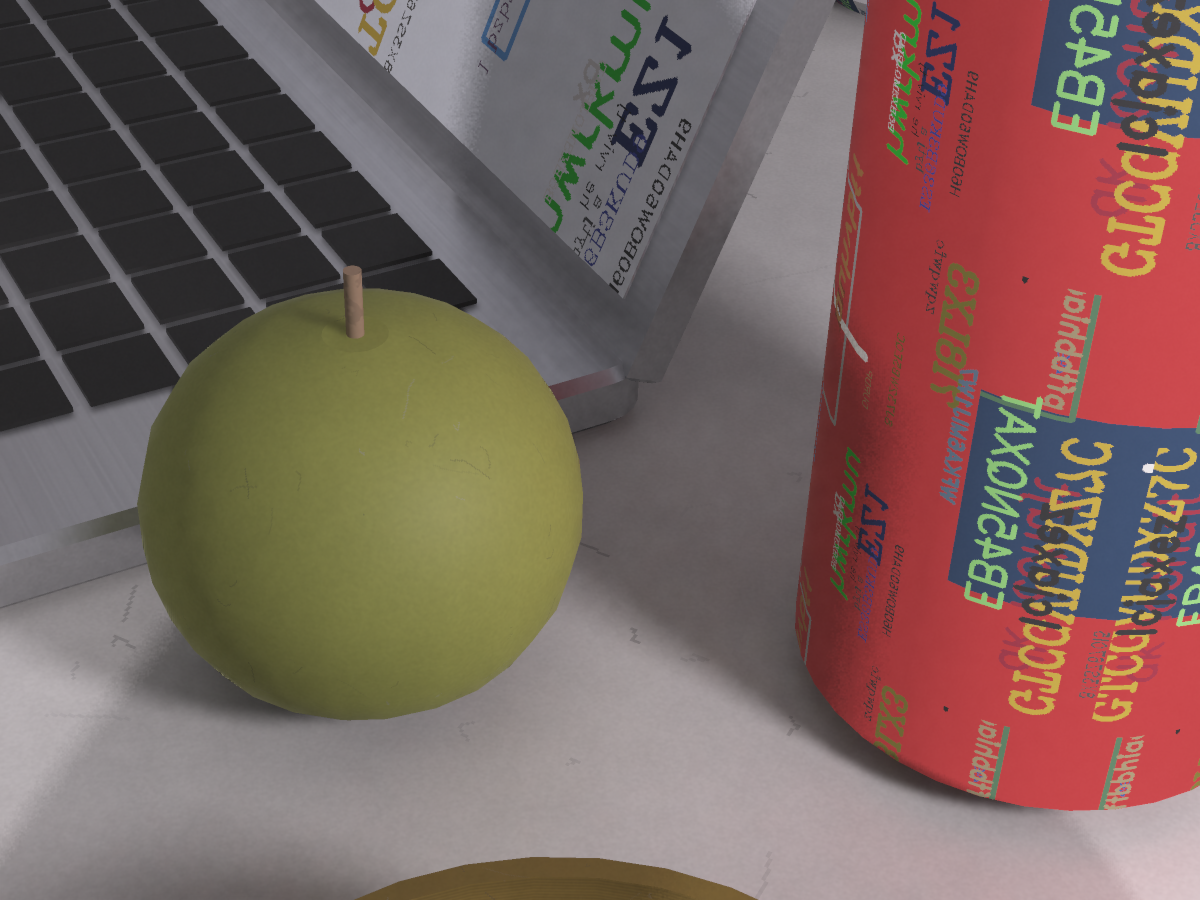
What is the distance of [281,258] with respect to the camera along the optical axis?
380 millimetres

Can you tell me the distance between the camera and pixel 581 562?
33.1 centimetres

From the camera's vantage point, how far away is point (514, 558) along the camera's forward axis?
0.274 m

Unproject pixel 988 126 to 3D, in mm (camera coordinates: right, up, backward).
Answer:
(44, 37, -230)

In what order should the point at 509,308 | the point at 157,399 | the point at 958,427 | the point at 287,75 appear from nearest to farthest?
the point at 958,427
the point at 157,399
the point at 509,308
the point at 287,75

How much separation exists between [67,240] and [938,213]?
201 millimetres

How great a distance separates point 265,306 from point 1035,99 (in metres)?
0.182

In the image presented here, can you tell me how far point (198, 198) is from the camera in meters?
0.397

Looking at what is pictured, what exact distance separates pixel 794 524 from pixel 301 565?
0.106m

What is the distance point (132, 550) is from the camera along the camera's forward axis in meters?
0.322

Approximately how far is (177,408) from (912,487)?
0.101 meters

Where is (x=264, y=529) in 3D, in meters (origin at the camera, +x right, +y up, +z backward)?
(-0.044, -0.010, -0.264)

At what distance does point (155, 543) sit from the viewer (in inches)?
10.94

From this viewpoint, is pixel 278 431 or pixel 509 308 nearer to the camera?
pixel 278 431

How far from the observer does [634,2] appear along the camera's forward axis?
36.2 centimetres

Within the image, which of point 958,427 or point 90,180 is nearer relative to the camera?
point 958,427

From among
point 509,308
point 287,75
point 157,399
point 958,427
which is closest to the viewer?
point 958,427

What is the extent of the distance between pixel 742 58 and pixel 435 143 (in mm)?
93

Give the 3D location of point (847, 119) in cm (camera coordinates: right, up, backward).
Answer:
(5.7, 7.6, -46.1)

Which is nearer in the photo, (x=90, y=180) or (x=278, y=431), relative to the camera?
(x=278, y=431)

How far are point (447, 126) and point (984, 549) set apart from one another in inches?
7.28

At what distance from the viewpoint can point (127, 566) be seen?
32.3cm

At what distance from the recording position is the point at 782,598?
0.326 metres
